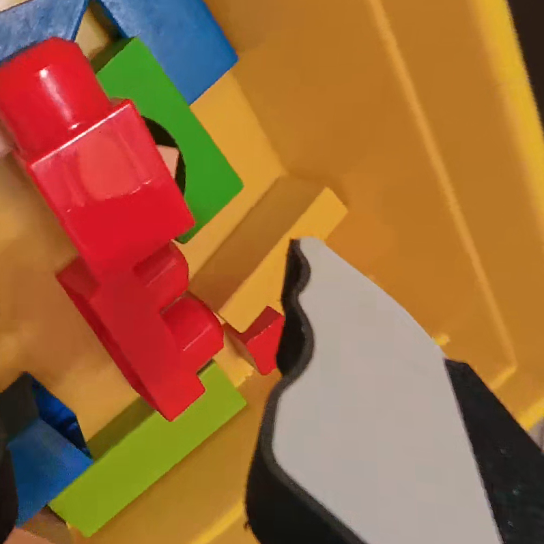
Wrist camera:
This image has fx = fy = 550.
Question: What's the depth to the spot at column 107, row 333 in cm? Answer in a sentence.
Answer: It's about 18.0 cm away.

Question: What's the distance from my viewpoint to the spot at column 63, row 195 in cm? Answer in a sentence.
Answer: It's roughly 13.3 cm from the lens.

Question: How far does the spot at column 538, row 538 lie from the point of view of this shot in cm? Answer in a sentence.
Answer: It's about 7.2 cm away.

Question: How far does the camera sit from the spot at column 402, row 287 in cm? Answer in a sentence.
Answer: It's 23.3 cm away.

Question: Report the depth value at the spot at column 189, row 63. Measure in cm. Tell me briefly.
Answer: 18.3 cm, roughly.

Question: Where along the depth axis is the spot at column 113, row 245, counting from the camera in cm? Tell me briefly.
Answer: Somewhere near 14.4 cm.

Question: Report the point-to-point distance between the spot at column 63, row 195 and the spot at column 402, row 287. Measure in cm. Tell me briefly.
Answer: ~14.4 cm

